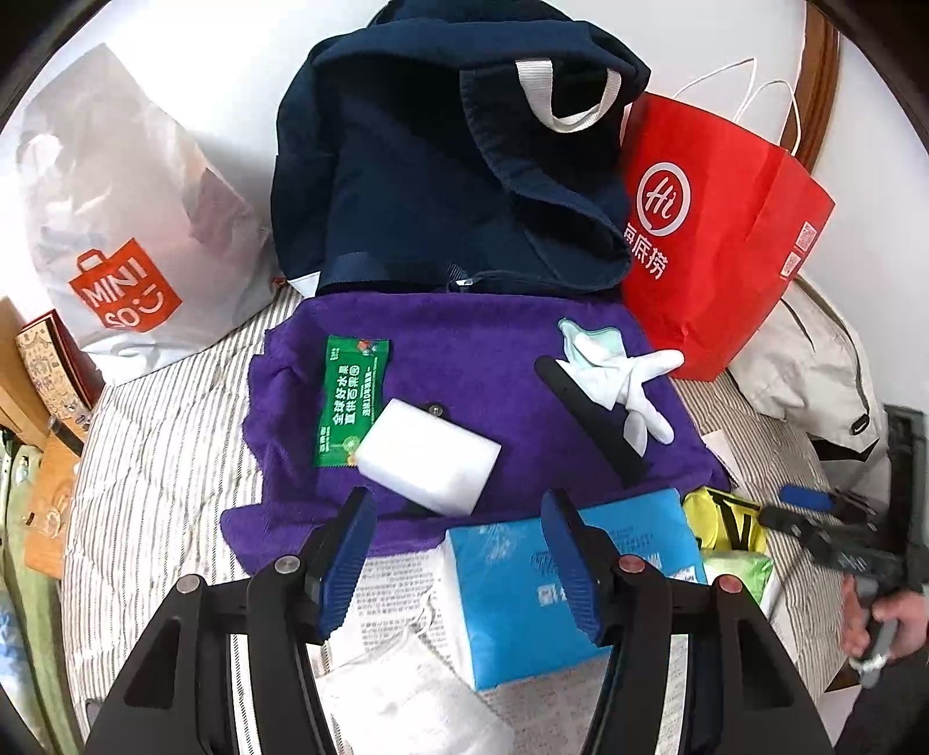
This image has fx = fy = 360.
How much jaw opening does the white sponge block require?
The breadth of the white sponge block is about 5.5 cm.

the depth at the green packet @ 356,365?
The distance from the camera to the green packet @ 356,365 is 29.1 cm.

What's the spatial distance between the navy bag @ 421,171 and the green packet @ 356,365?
A string stretched from the navy bag @ 421,171 to the green packet @ 356,365 would measure 20.4 cm.

